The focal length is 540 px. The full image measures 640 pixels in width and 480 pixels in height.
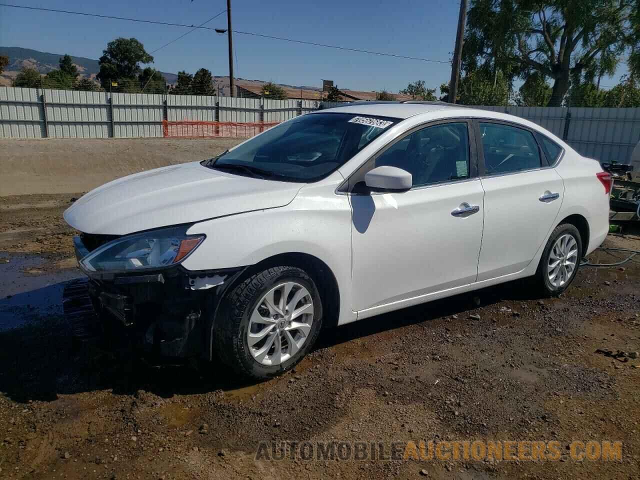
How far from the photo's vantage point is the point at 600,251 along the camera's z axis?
287 inches

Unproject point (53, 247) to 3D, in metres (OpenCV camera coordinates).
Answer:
(-3.29, 0.09, 6.64)

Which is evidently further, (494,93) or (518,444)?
(494,93)

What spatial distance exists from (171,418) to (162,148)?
1954 centimetres

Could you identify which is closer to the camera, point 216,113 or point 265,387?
point 265,387

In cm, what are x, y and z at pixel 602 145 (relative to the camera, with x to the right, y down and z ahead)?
(982, -329, 1867)

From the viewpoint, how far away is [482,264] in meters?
4.40

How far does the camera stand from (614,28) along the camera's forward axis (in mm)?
30984

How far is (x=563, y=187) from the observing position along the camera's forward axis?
4910 millimetres

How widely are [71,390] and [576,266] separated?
4.61 m

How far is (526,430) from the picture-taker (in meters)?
3.10

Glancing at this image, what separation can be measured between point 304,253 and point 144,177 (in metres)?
1.48

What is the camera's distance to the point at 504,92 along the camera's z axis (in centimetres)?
3409

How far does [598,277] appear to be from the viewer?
242 inches

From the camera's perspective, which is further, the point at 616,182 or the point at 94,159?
the point at 94,159

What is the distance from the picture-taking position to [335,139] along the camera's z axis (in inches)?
159

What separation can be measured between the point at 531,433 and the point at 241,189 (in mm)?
2255

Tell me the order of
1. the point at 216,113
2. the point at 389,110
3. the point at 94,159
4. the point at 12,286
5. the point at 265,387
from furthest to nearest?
the point at 216,113 > the point at 94,159 > the point at 12,286 > the point at 389,110 > the point at 265,387

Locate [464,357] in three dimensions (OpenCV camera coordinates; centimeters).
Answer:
(108, 87, 401)

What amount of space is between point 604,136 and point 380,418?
18.6 metres

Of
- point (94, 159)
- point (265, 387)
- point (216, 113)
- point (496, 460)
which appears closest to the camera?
point (496, 460)

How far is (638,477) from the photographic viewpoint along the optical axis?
2.74 m

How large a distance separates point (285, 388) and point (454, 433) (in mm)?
1073
